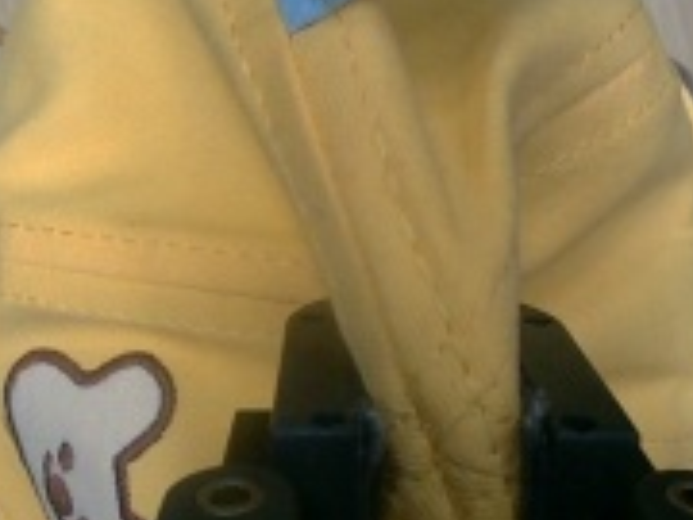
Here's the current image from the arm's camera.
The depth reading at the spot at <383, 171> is 3.3 inches.
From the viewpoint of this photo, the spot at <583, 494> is 3.0 inches away.
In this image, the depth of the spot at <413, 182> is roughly 3.3 inches.
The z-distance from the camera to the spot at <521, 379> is 3.5 inches.
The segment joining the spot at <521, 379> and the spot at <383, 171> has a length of 1.1 inches.
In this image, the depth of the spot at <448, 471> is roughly 3.3 inches.
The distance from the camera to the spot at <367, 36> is 3.2 inches.
